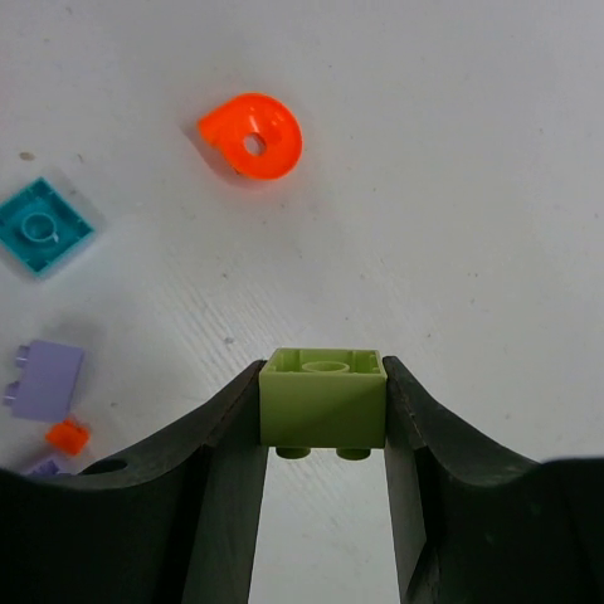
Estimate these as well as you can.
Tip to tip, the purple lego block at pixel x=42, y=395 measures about 3.1 centimeters.
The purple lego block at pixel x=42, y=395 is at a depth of 20.0 centimeters.
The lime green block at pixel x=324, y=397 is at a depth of 12.3 centimeters.
